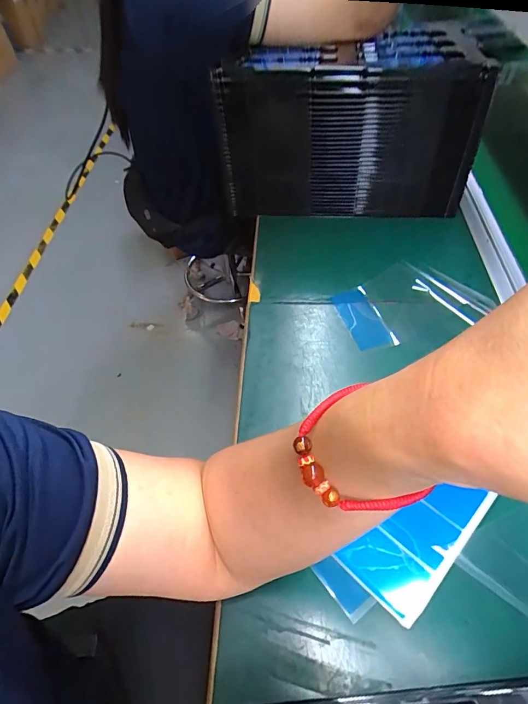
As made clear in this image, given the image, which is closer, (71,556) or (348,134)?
(71,556)

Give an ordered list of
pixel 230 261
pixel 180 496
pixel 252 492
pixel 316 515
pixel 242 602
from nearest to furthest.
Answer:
pixel 316 515 → pixel 252 492 → pixel 180 496 → pixel 242 602 → pixel 230 261

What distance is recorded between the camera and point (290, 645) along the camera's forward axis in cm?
29.9

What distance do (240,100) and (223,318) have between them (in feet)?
3.332

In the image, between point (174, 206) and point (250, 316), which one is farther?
point (174, 206)

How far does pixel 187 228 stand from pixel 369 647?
886 mm

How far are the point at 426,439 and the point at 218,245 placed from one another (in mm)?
1008

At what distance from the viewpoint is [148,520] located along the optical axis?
240 millimetres

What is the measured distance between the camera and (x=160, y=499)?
250 millimetres

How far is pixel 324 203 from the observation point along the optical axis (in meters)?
0.600

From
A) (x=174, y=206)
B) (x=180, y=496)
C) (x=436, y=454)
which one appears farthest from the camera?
(x=174, y=206)

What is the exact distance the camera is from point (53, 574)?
0.707 feet

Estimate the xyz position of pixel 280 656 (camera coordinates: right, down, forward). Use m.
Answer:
(0.012, 0.220, 0.295)

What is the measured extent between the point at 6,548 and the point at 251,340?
313mm

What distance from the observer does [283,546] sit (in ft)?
0.735

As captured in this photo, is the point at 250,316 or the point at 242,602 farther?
the point at 250,316

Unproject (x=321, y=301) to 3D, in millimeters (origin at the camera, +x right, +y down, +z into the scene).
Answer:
(71, -62, 506)

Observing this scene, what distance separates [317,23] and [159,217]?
1.739 ft

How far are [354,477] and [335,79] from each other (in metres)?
0.484

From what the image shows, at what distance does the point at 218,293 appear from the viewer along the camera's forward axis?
1.503m

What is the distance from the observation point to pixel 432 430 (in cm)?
11.9

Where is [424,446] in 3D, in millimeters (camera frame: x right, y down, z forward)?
(48, 28, 123)

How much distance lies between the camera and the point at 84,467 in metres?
0.231
